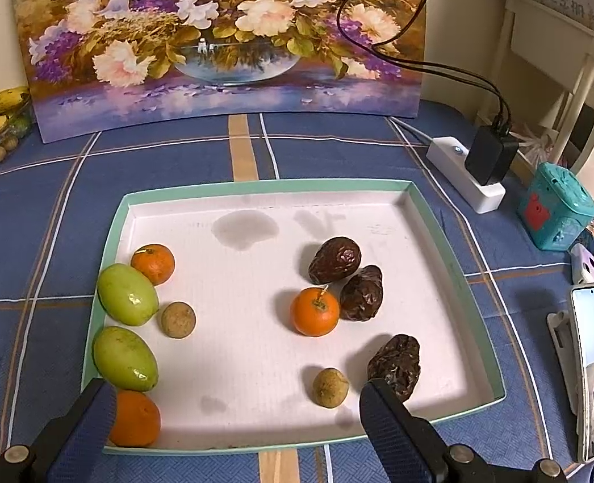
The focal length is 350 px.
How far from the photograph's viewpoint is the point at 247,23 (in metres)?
0.398

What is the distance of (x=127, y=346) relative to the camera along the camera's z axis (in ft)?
0.635

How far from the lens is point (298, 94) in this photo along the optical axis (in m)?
0.470

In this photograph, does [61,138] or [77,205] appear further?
[61,138]

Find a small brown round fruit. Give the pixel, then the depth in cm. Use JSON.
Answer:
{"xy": [178, 319], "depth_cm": 22.5}

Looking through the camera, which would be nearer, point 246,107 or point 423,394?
point 423,394

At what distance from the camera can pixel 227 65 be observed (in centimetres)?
42.7

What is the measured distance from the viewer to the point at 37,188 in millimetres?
341

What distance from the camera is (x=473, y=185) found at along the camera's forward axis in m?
0.379

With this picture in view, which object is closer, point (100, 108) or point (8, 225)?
point (8, 225)

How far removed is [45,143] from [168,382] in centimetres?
43.7

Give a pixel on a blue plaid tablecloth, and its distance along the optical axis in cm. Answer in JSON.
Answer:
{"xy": [11, 330], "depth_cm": 21.9}

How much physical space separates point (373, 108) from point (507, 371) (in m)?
0.401

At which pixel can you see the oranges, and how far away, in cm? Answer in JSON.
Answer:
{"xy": [154, 264], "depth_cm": 25.0}

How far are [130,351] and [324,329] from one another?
0.431 ft

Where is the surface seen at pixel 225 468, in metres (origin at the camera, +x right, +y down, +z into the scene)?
(-0.041, 0.141, 0.181)

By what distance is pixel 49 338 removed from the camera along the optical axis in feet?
0.727

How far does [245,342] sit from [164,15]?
41.6 centimetres

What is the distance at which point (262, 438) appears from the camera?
7.77 inches

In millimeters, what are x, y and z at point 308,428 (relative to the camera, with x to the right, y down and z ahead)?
(11, 121, 205)
